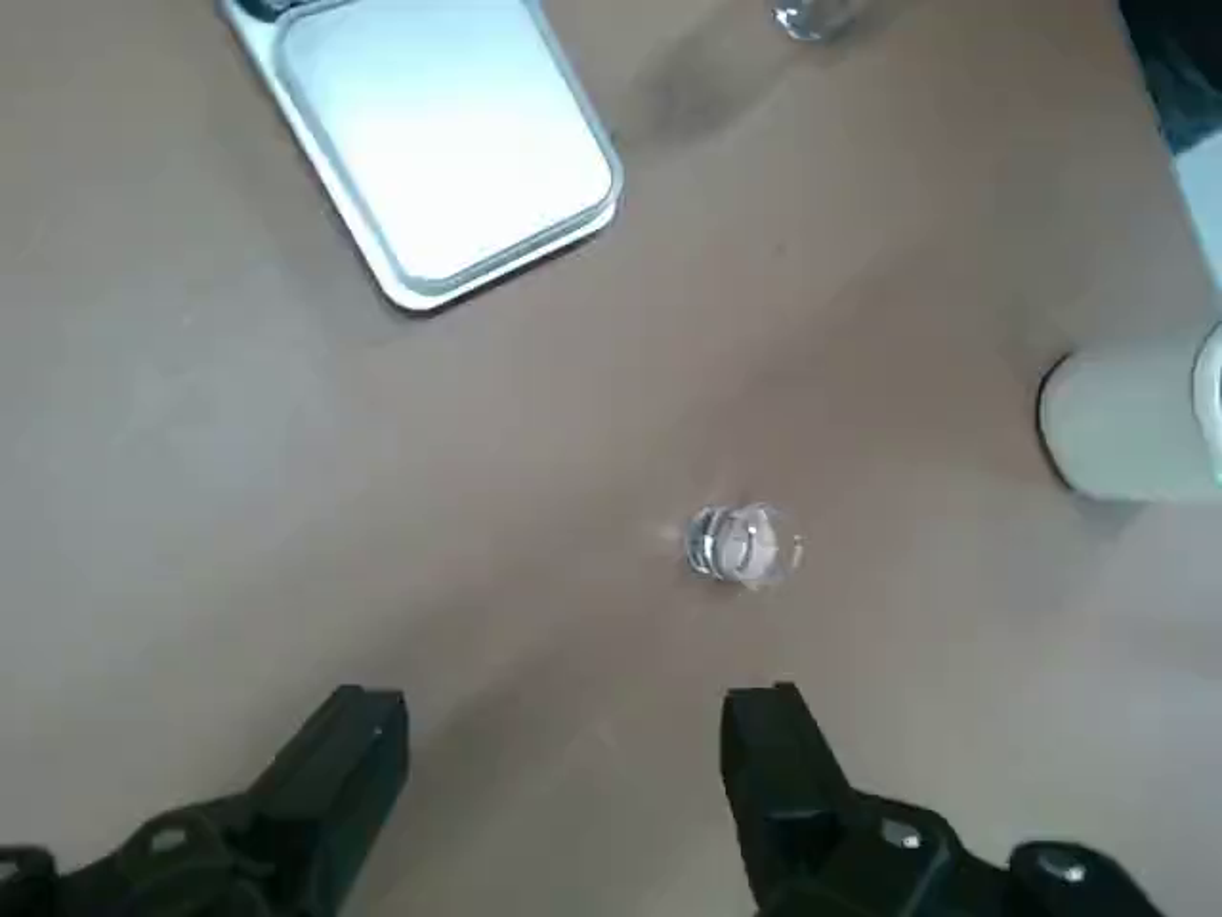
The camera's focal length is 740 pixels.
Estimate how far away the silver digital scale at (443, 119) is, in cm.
40.7
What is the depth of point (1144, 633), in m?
0.671
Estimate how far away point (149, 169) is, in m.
0.353
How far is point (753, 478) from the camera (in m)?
0.495
